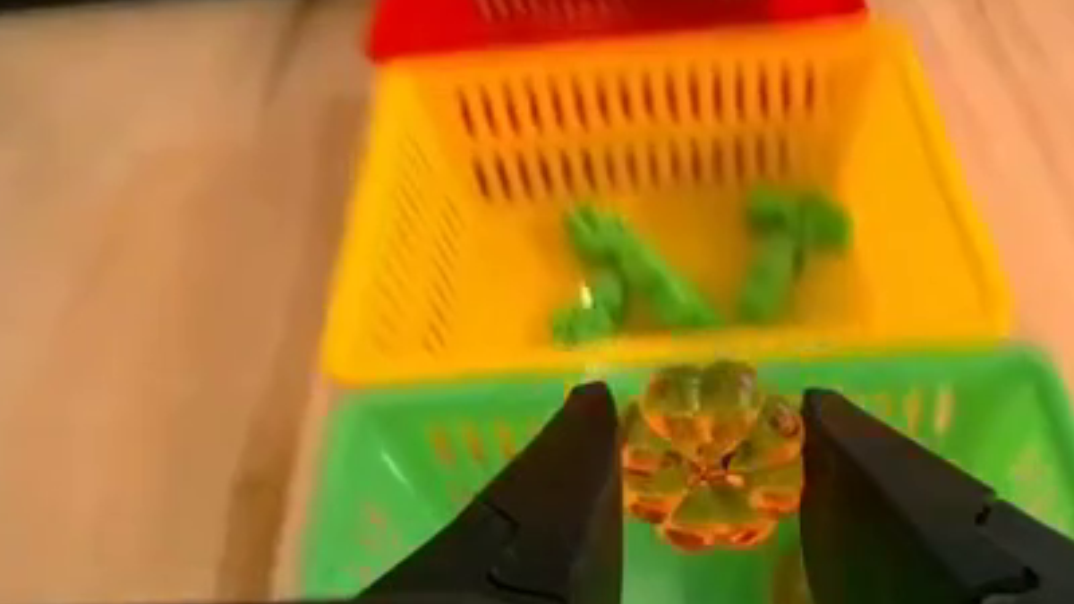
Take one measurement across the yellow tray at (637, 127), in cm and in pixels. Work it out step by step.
Real span ≈ 15.2 cm
Edge pixels: (351, 221), (959, 178)
Apparent span = √((959 - 351)² + (221 - 178)²) = 610 px
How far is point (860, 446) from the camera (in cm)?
8.6
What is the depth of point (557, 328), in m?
0.253
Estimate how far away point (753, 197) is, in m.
0.278
